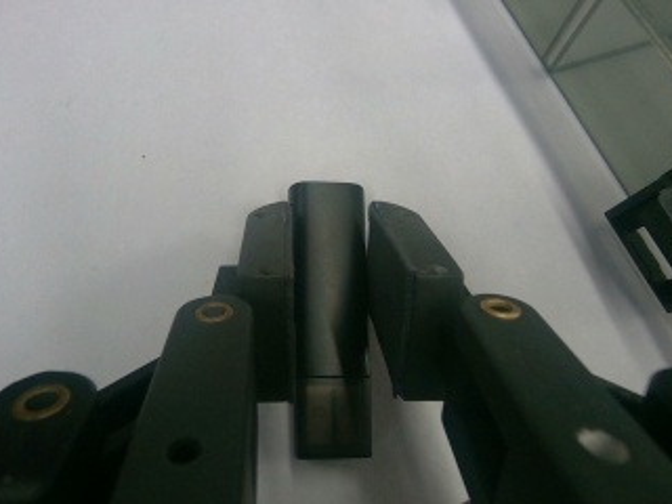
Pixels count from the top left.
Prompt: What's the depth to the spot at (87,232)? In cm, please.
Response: That's 11.1 cm.

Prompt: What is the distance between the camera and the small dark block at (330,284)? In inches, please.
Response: Somewhere near 3.7 in.

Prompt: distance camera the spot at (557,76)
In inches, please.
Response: Roughly 5.1 in.

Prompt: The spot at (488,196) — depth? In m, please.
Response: 0.121 m from the camera.

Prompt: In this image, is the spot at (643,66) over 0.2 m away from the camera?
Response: No

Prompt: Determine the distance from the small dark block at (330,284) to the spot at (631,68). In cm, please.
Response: I'd say 8.2 cm.

